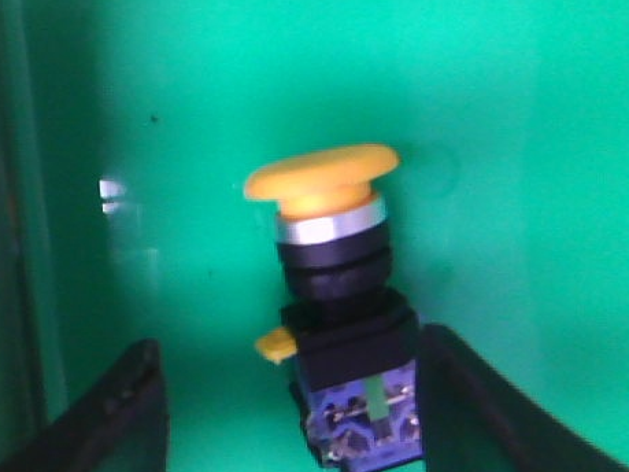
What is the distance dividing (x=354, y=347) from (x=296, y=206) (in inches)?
1.29

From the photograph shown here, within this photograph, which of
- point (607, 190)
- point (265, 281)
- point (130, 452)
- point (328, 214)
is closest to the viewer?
point (130, 452)

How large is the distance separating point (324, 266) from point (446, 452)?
0.05 metres

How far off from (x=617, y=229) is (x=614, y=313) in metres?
0.02

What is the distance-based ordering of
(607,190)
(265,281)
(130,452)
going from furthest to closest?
1. (607,190)
2. (265,281)
3. (130,452)

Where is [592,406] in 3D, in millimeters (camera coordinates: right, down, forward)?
(77, 47, 192)

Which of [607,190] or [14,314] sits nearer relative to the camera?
[14,314]

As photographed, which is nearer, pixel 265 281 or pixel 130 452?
pixel 130 452

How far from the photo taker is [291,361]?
16.9 cm

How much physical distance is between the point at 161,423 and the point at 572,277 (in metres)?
0.13

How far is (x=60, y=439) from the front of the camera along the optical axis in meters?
0.08

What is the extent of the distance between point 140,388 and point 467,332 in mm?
107

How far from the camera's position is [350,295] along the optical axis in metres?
0.15

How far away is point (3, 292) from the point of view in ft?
0.33

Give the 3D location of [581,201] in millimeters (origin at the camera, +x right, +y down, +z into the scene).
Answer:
(73, -10, 188)

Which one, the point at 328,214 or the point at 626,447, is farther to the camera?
the point at 626,447

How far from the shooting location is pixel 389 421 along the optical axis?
0.15m

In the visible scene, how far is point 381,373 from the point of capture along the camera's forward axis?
5.57 inches

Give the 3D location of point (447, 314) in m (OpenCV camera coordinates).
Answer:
(0.035, 0.021, 0.180)

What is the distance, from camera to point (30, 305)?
0.11 meters

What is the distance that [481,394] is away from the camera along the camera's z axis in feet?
0.30

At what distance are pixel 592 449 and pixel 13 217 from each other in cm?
8.9

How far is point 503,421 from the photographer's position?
86 millimetres
